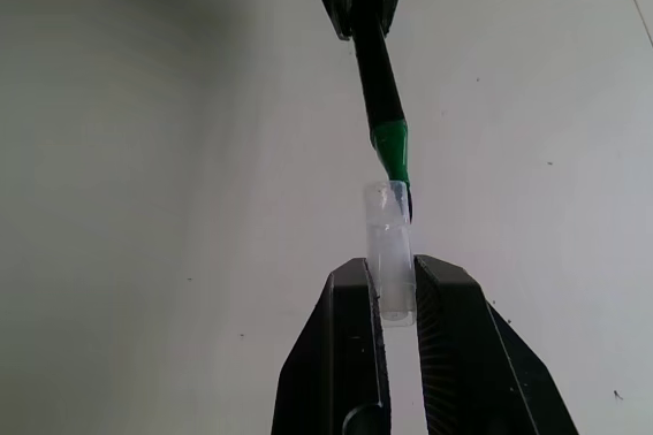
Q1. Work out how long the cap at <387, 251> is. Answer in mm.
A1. 33 mm

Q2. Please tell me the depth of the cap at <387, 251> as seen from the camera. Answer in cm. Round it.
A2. 10 cm

